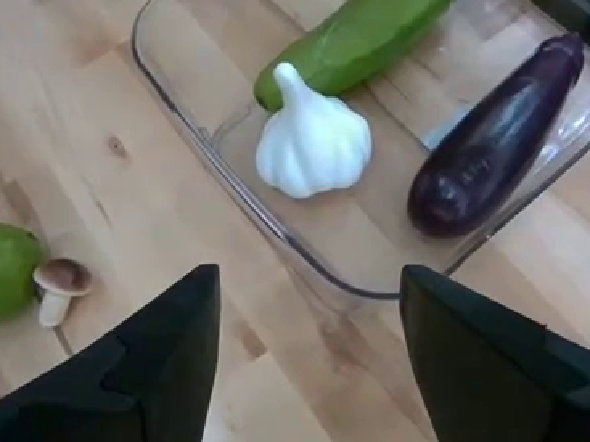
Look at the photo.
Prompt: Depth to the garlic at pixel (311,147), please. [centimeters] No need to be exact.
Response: 26 cm

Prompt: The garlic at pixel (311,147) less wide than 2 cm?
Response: no

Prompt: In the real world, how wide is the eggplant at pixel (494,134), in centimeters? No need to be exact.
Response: 4 cm

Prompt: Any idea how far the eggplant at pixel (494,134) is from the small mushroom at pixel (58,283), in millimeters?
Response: 236 mm

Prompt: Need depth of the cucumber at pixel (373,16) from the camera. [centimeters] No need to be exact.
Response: 29 cm

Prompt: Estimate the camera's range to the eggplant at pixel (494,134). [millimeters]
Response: 264 mm

